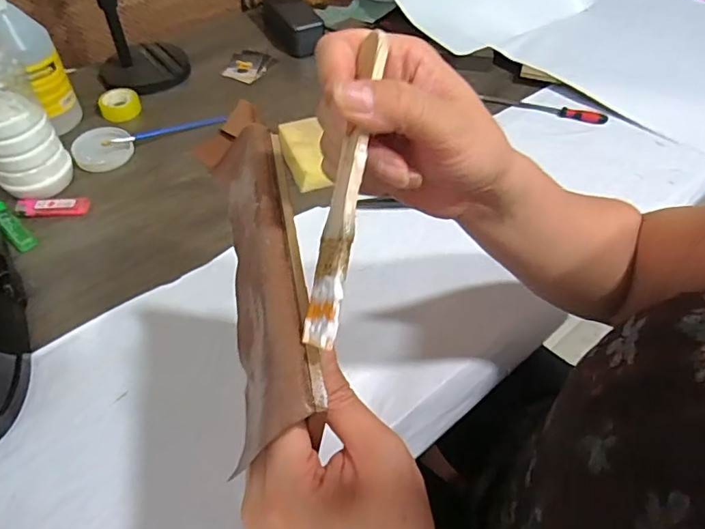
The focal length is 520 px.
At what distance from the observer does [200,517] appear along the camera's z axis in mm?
402

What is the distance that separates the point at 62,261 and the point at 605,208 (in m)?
0.521

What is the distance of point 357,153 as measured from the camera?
22.1cm

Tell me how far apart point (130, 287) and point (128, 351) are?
3.04 inches

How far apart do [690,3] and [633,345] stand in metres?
0.881

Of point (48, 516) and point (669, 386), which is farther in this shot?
point (48, 516)

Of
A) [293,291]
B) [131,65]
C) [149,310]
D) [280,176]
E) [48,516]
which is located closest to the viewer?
[293,291]

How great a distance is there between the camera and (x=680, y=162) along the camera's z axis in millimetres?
670

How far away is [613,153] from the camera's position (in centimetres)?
67.7

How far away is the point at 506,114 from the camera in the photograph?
712 mm

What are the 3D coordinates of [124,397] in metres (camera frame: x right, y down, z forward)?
(-0.199, 0.115, 0.453)

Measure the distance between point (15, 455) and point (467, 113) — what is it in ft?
1.427

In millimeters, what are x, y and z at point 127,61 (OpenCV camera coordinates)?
(-321, -289, 726)

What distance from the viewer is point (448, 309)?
1.704 ft

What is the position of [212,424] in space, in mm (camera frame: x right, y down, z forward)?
(-122, 138, 452)

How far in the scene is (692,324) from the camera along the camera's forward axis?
27.1 cm

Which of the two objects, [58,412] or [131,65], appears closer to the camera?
[58,412]

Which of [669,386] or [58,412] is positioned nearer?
[669,386]

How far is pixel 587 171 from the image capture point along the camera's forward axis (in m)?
0.650

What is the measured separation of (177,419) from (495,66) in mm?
662

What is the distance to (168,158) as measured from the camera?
646mm

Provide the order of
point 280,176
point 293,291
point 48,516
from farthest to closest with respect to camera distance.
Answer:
1. point 48,516
2. point 280,176
3. point 293,291

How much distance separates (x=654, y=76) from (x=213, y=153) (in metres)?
0.654
